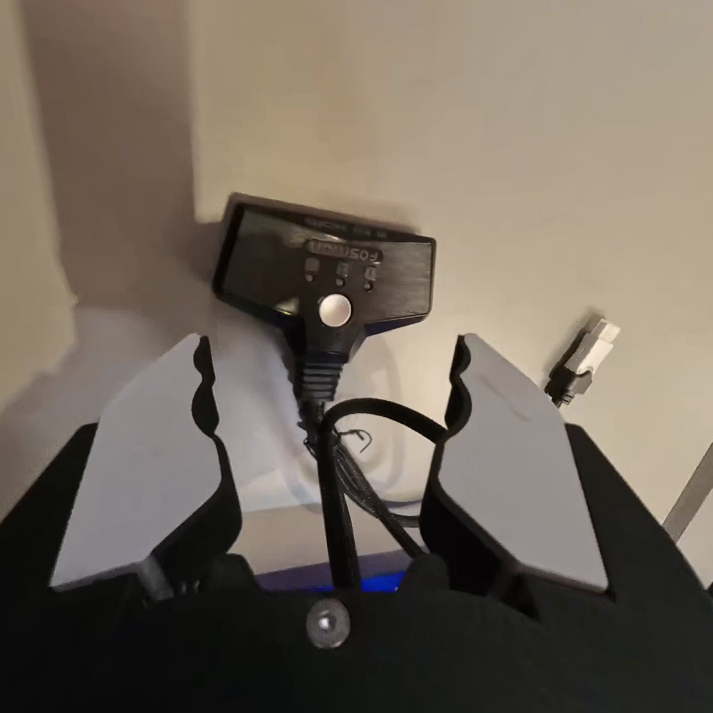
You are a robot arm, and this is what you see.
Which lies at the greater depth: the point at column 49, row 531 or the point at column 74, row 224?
the point at column 74, row 224

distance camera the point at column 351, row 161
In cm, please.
~16.3cm

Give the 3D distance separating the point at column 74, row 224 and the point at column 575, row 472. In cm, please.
~17.7cm

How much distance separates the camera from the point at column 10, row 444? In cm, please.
~16.3cm

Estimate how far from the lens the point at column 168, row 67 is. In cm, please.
~13.0cm

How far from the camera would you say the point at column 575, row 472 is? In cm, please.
~7.8cm

